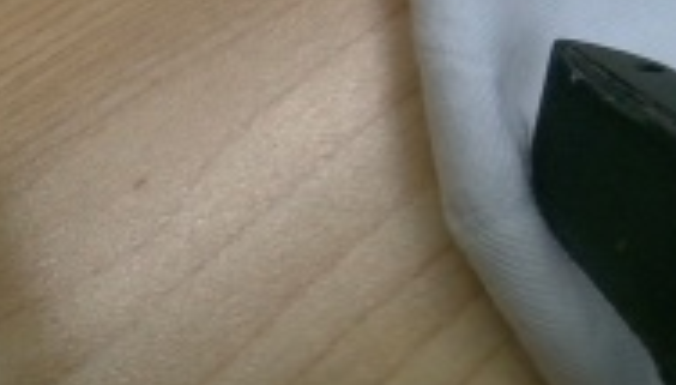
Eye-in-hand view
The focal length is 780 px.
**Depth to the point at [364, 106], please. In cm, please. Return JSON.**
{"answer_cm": 11.7}

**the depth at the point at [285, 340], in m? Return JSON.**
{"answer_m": 0.107}

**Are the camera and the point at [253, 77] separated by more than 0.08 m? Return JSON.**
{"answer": true}

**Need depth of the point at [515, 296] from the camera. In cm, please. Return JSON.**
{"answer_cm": 10.3}

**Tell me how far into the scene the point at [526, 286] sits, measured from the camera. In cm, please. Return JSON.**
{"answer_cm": 9.8}

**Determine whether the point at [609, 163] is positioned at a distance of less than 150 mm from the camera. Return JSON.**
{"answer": true}

